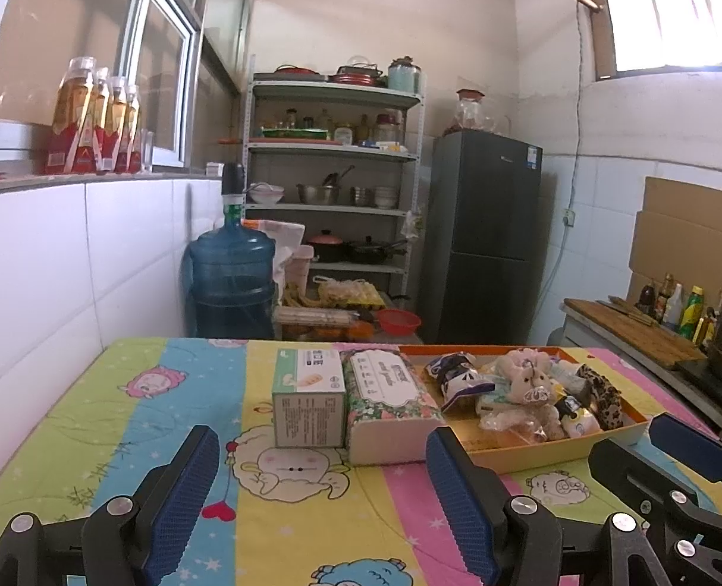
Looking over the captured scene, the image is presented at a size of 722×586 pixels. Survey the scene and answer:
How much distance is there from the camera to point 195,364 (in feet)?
1.502

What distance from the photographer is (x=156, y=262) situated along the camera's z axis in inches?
29.88

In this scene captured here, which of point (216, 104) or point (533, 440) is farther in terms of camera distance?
point (216, 104)

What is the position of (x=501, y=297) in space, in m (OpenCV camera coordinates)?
(0.889, 0.012, 2.204)

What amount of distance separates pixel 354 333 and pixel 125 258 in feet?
2.423

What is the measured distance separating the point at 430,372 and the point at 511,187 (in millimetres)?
1850

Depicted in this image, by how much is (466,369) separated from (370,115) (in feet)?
7.319

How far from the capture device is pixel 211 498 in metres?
0.246

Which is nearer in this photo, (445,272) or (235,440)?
(235,440)

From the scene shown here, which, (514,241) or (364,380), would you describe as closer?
(364,380)

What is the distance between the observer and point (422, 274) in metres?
2.462

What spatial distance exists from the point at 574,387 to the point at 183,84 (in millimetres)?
1408

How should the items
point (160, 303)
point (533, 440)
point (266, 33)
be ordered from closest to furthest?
1. point (533, 440)
2. point (160, 303)
3. point (266, 33)

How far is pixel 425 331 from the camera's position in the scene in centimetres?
234.8

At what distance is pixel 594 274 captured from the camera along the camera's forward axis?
1776 mm

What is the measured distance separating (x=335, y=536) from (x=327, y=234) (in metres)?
2.122

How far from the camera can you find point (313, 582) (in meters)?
0.188

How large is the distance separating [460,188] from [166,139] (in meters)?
1.513

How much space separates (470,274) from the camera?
6.939ft

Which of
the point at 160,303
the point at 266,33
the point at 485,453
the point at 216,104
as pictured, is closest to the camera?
the point at 485,453

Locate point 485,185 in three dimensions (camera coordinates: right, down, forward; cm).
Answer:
(71.6, -62.2, 196.1)

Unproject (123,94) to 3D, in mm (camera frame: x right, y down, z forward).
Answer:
(-405, -373, 482)

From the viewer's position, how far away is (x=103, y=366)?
41.5 cm
